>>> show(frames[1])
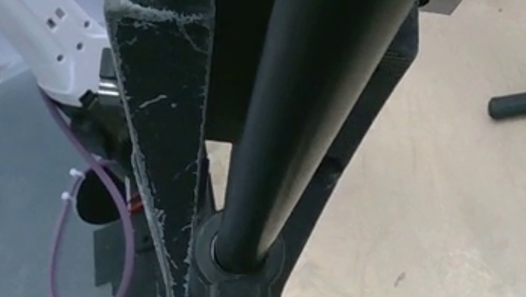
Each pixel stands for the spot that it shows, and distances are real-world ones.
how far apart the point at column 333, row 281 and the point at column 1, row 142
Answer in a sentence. Taking depth into account, the point at column 333, row 281 and the point at column 1, row 142 are 48.7 cm apart.
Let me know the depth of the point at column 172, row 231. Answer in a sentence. Looking through the camera, the point at column 172, row 231 is about 16.8 cm away.
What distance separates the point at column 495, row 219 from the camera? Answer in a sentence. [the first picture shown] The depth of the point at column 495, row 219 is 49.9 cm.
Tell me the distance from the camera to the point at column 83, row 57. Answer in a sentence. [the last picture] The image puts the point at column 83, row 57 at a depth of 52.5 cm.
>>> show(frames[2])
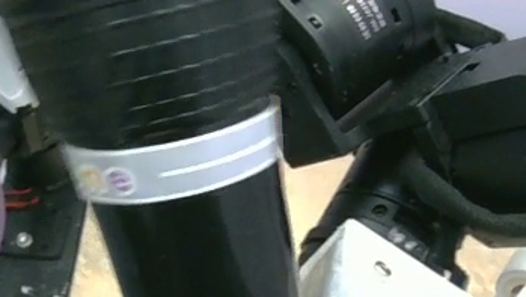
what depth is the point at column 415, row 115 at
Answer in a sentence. Judging by eye, the point at column 415, row 115 is 23.2 cm from the camera.
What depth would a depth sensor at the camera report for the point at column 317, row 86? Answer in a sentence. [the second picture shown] Relative to the camera, the point at column 317, row 86 sits at a depth of 24.8 cm.
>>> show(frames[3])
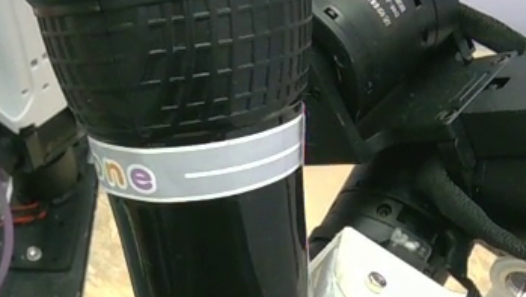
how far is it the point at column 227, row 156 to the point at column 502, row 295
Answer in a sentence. The distance from the point at column 227, row 156 to the point at column 502, row 295 is 18.1 cm.
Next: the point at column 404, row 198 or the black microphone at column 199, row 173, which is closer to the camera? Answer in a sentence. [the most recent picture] For the point at column 404, row 198 versus the black microphone at column 199, row 173, closer to the camera is the black microphone at column 199, row 173.
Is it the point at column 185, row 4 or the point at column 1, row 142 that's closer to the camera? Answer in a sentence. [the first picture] Checking the point at column 185, row 4 against the point at column 1, row 142, the one with less depth is the point at column 185, row 4.
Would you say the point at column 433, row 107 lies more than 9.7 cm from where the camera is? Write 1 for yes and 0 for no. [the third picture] 1
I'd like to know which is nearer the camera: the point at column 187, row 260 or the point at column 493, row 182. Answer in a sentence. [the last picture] Of the point at column 493, row 182 and the point at column 187, row 260, the one nearer the lens is the point at column 187, row 260.
